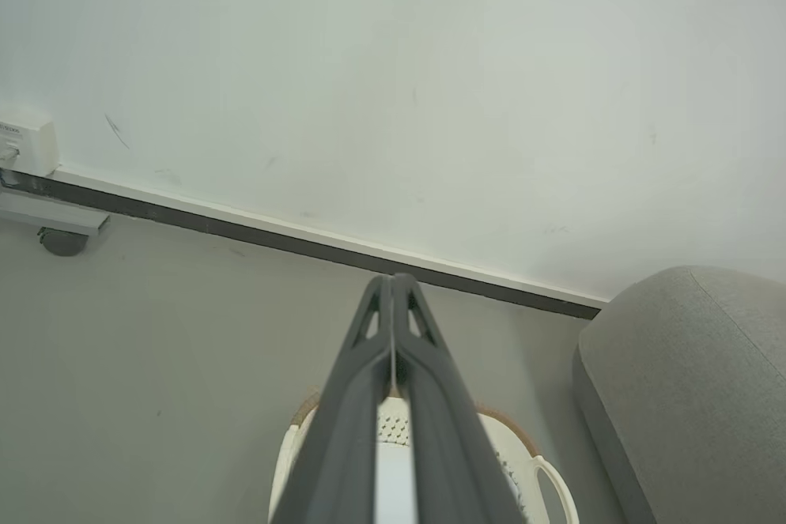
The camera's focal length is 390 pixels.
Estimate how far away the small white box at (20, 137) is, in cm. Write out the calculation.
True span ≈ 10.3 cm
Edges: (16, 108), (26, 172)
Span in pixels = √((26 - 16)² + (172 - 108)²) = 65 px
Depth = focal length × true span / span in pixels = 390 × 10.3 / 65 = 61.8 cm
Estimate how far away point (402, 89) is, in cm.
61.3
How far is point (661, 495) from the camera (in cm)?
47.3
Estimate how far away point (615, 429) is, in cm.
56.5
